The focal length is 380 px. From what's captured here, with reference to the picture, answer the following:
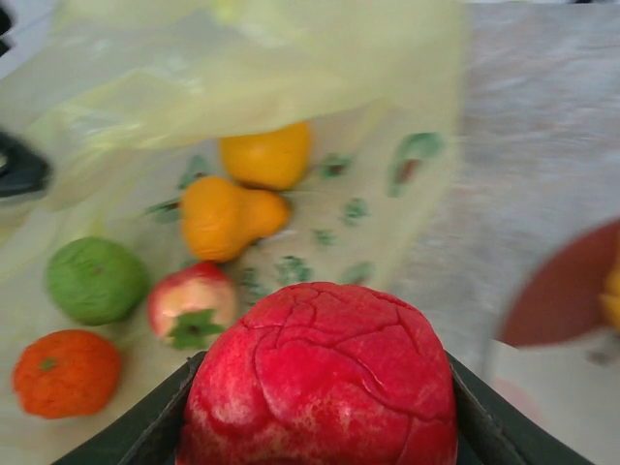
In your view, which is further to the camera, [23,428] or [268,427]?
[23,428]

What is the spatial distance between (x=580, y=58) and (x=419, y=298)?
25.7 cm

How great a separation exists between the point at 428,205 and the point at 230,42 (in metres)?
0.182

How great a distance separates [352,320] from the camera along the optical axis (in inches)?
3.28

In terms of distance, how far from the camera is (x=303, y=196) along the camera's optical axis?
0.330m

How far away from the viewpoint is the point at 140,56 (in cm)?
16.5

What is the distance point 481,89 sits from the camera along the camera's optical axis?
0.335 meters

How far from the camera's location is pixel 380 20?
16.9 centimetres

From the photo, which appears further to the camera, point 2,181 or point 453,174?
point 453,174

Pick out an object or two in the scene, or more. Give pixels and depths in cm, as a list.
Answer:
- plate (567, 292): 21.3 cm

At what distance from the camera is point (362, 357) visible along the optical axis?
0.073m

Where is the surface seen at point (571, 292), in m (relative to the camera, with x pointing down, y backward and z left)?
(0.033, -0.213, -0.146)

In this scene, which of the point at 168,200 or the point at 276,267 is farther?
the point at 168,200

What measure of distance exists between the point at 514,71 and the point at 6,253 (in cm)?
56.3

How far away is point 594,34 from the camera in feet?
1.077

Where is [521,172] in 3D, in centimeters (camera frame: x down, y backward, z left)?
(-4.4, -27.4, -15.1)

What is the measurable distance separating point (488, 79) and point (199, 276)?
300 millimetres

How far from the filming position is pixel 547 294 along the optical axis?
8.52 inches
